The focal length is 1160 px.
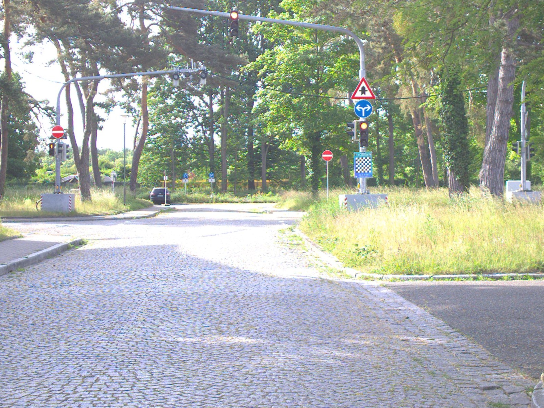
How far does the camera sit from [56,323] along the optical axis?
492 inches

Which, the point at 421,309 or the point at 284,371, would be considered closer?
the point at 284,371

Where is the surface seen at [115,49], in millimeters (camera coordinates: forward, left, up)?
(61424, 8248, 8118)

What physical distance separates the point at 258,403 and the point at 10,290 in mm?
9562

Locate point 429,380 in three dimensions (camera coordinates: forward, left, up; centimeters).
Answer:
(923, -125, -138)

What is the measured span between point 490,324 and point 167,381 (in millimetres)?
4978

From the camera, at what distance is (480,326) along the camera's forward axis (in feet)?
41.5

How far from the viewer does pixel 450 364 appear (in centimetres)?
1026

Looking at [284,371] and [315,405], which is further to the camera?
[284,371]

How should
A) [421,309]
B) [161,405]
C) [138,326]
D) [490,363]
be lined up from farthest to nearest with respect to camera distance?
[421,309]
[138,326]
[490,363]
[161,405]

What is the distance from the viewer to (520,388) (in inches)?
361

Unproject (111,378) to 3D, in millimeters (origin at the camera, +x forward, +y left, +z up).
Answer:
(9005, 1246, -1341)

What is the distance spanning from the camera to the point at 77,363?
9700mm

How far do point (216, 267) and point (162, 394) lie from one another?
40.5 ft

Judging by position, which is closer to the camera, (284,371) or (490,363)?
(284,371)

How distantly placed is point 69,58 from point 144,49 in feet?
16.4

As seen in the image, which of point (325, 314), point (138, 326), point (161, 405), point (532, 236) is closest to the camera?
point (161, 405)

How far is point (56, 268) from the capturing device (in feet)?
70.1

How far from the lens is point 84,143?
203 ft

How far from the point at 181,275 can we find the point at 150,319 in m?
6.18

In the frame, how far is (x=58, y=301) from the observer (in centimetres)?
1515

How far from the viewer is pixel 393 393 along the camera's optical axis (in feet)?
28.5

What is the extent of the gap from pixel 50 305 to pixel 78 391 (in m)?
6.06
